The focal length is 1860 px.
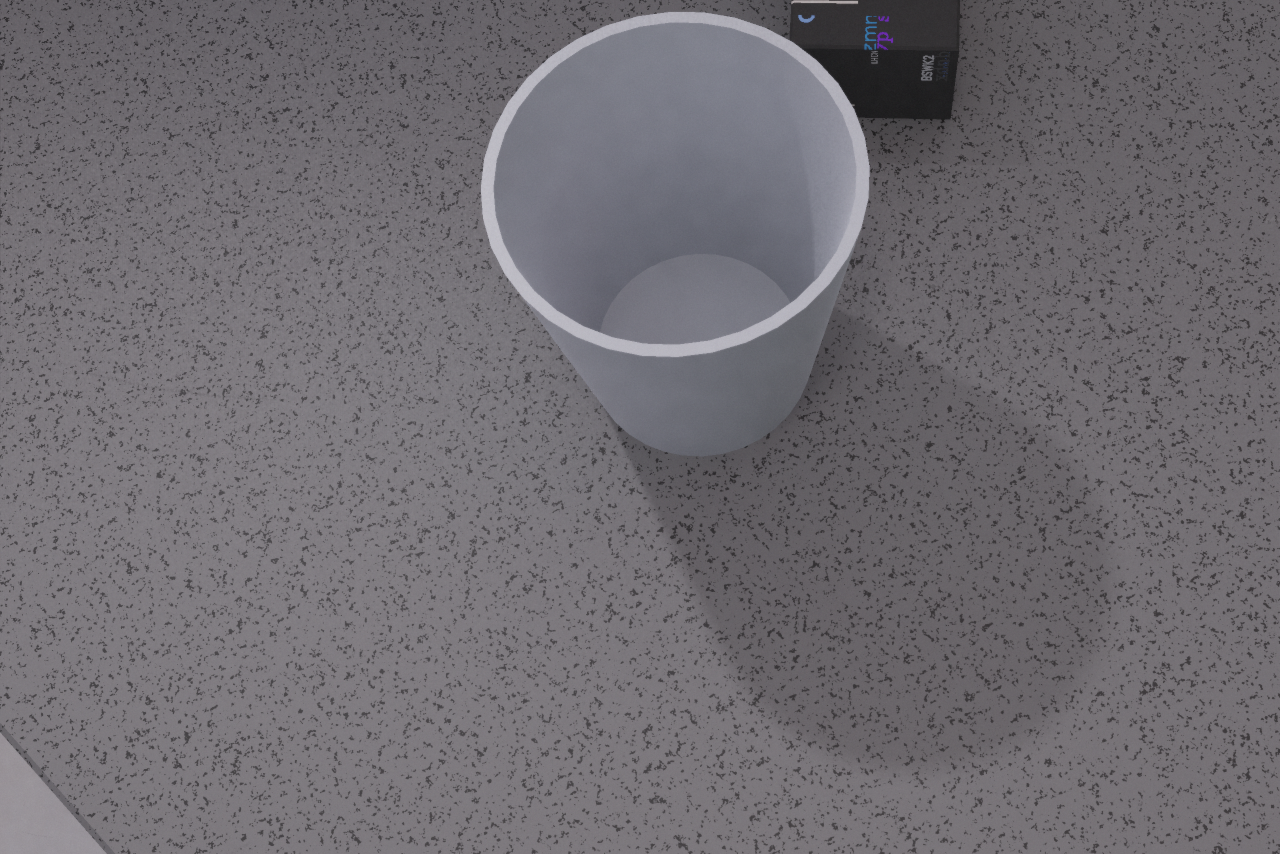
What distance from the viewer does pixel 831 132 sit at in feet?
1.463

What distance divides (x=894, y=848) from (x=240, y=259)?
25.4cm

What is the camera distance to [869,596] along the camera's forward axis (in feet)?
1.633

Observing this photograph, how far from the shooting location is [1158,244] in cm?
52.7

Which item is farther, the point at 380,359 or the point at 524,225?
the point at 380,359

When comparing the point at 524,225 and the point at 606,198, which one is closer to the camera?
the point at 524,225

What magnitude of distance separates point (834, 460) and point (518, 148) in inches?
5.08

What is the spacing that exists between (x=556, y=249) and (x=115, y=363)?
14.6 cm

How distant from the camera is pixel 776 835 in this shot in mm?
477

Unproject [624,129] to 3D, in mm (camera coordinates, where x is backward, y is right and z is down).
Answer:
(-480, -4, -77)

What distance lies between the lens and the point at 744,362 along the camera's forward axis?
0.432 meters

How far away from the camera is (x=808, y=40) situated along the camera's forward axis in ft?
1.695

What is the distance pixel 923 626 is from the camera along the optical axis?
0.493 metres

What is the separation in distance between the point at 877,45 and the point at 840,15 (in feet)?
0.047

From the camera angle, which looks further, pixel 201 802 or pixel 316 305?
pixel 316 305

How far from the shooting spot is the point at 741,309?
52.7cm

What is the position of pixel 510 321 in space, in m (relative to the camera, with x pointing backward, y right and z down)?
(-0.537, -0.037, -0.031)
